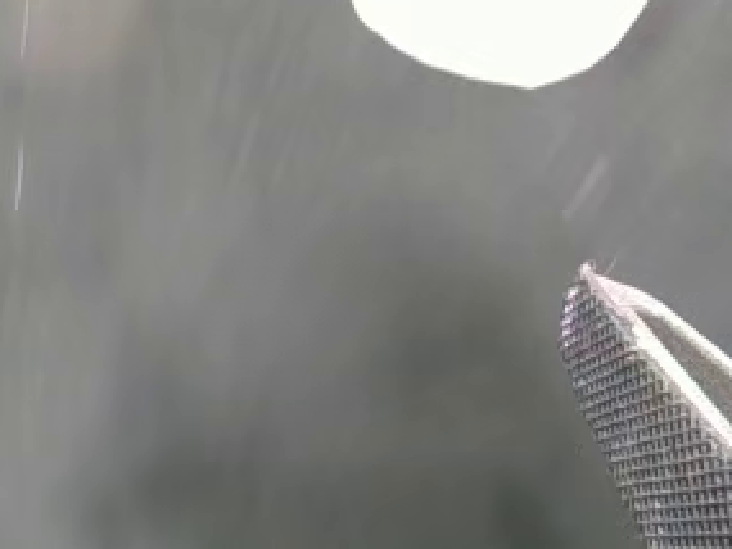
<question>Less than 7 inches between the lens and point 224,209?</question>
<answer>no</answer>
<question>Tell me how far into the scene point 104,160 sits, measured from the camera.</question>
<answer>10.1 inches</answer>
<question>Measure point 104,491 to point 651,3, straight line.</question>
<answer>10.2 inches</answer>
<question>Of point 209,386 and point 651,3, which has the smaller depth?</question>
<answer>point 209,386</answer>
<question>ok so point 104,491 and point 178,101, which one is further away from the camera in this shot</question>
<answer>point 178,101</answer>
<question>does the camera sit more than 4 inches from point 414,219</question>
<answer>yes</answer>
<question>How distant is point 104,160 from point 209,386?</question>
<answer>3.3 inches</answer>
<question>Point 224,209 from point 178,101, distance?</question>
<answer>1.8 inches</answer>
